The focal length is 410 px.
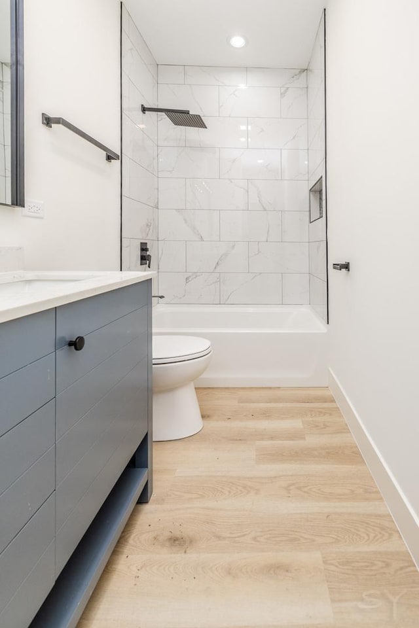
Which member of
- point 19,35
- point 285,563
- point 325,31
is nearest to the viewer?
point 285,563

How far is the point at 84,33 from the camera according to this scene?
2.05 metres

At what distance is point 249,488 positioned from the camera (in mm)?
1577

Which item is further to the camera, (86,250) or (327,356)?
(327,356)

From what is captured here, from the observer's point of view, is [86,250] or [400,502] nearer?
[400,502]

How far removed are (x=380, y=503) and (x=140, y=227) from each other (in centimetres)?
237

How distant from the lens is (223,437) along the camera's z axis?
204cm

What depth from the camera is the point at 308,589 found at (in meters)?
1.08

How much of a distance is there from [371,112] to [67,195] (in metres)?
1.38

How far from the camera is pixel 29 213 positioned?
1.58 meters

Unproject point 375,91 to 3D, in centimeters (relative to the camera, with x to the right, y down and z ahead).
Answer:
(65, -87, 159)

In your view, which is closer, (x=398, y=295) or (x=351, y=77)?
(x=398, y=295)

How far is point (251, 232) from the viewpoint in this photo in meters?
3.61

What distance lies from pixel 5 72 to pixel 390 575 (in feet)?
6.57

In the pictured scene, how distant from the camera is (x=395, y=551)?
1.21m

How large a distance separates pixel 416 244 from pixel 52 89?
159 centimetres

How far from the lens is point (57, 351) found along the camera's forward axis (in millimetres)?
769

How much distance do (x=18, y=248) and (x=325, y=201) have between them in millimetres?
2027

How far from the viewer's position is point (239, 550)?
1.23 m

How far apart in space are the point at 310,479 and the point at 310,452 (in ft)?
0.78

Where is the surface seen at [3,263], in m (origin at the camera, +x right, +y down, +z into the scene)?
(-0.72, -0.18, 1.41)

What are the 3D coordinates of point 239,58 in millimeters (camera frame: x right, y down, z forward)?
(253, -2127, 3371)

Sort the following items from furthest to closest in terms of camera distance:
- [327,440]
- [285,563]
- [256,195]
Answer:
[256,195], [327,440], [285,563]
